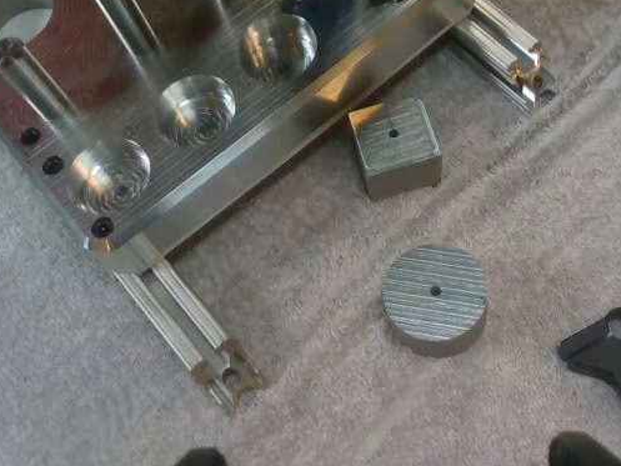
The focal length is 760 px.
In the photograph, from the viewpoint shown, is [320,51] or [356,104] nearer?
[320,51]

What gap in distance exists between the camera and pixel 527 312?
1.210ft

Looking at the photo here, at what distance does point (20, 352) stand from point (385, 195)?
0.687ft

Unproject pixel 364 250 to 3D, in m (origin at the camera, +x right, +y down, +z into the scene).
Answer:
(0.028, 0.009, 0.398)

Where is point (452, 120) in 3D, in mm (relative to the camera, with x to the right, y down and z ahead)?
(79, -62, 421)

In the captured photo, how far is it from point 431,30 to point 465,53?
33mm

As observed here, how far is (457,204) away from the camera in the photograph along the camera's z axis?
399mm

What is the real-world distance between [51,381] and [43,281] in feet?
0.188

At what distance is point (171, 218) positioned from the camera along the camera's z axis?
37.6cm

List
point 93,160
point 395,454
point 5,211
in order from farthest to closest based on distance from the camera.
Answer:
point 5,211, point 93,160, point 395,454

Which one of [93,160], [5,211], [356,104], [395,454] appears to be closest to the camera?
[395,454]

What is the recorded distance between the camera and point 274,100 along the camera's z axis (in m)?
0.379

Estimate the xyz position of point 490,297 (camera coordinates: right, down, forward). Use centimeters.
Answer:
(9.0, 3.3, 37.6)

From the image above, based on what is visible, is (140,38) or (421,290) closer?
(421,290)

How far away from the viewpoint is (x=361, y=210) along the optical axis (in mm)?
409

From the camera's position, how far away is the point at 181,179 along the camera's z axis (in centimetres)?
37.1

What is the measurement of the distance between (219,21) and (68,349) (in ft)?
0.616

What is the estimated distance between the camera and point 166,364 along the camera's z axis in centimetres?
39.3

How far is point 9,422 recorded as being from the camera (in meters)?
0.396

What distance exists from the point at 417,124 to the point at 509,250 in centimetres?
8.0

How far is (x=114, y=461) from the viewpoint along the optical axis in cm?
37.7

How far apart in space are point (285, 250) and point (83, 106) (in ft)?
0.409

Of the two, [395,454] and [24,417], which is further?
[24,417]
